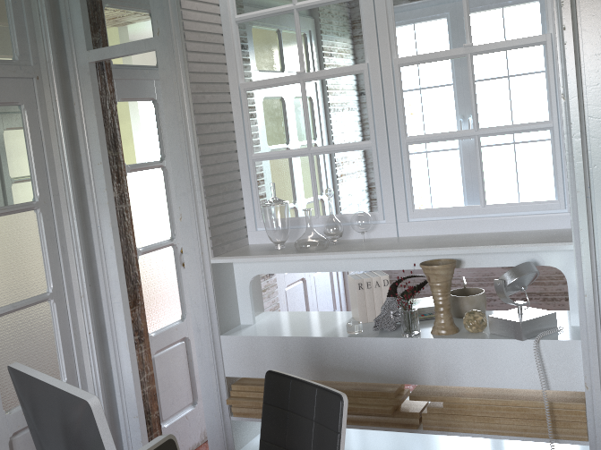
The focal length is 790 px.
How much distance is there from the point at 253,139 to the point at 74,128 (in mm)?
830

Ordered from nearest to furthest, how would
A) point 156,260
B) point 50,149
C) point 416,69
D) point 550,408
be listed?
point 550,408, point 416,69, point 50,149, point 156,260

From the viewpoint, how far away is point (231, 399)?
137 inches

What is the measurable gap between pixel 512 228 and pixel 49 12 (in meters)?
2.22

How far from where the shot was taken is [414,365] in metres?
3.13

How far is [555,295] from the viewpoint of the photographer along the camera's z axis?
6.58 m

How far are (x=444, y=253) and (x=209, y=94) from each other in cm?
127

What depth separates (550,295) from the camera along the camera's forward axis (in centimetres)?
660

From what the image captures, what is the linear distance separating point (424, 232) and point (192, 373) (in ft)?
5.89

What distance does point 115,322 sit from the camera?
372 cm

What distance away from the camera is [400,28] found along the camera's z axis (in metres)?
3.31

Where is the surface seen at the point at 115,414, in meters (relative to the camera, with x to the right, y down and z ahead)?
(-0.89, 0.92, 3.79)

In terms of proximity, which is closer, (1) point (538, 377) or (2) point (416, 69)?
(1) point (538, 377)

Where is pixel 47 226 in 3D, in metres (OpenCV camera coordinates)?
(-1.14, 0.01, 3.49)

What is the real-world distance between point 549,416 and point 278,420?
1.03m

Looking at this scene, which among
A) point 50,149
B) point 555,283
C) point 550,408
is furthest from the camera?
point 555,283

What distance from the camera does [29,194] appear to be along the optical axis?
343 cm

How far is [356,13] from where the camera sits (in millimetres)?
3379

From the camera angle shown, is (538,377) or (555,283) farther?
(555,283)

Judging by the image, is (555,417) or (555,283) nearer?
(555,417)

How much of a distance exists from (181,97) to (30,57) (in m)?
0.72

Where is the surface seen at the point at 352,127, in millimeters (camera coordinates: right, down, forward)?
(224, -424, 3465)

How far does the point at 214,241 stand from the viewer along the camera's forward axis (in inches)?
136
